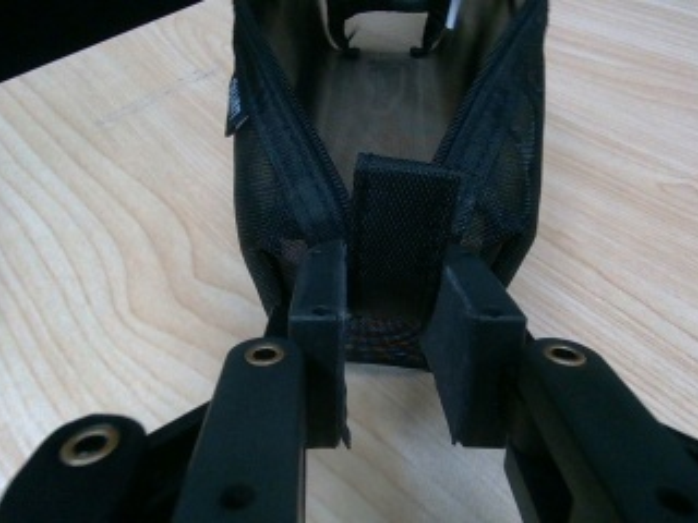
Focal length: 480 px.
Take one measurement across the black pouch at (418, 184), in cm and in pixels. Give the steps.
True size ~ 6.7 cm
Edges: (236, 184), (539, 184)
Size in pixels = 539 - 236 = 303 px
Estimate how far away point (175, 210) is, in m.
0.198
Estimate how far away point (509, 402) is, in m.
0.076
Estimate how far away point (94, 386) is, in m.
0.149
